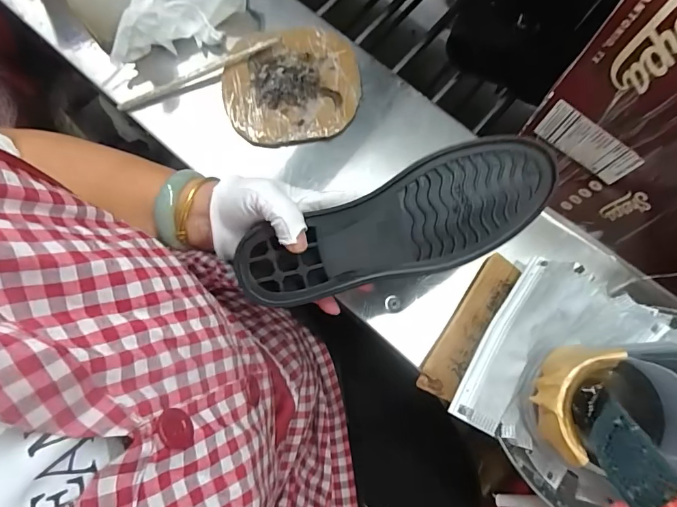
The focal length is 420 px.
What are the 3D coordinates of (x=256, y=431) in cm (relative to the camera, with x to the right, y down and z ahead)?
(-5.9, 13.0, 30.9)

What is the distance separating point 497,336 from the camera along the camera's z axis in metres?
0.37

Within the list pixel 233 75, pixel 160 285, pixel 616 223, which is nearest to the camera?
pixel 160 285

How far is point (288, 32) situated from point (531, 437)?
48.2 cm

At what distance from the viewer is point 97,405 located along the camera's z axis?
0.738ft

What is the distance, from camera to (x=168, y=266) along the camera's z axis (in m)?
0.29

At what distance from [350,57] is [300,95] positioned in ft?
0.25

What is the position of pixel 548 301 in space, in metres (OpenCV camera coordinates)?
(0.185, 0.042, 0.363)

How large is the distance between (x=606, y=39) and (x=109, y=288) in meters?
0.35

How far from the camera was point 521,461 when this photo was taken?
1.134 ft

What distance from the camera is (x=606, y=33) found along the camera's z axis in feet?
0.88

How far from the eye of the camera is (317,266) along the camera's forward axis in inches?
12.80

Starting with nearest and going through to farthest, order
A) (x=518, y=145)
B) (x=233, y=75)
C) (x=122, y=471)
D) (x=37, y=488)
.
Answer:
(x=37, y=488), (x=122, y=471), (x=518, y=145), (x=233, y=75)

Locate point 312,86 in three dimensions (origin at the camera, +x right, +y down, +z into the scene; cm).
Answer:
(-2.8, -18.7, 47.1)

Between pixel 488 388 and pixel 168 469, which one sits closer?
pixel 168 469

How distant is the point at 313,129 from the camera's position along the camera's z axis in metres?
0.47

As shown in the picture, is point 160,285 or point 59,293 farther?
point 160,285

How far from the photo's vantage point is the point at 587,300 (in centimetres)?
36.2

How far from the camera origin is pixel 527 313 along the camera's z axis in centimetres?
36.4

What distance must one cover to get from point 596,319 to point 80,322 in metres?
0.39

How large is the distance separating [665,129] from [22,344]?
1.316 ft

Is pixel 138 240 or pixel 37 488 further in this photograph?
pixel 138 240

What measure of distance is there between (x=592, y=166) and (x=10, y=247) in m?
0.41
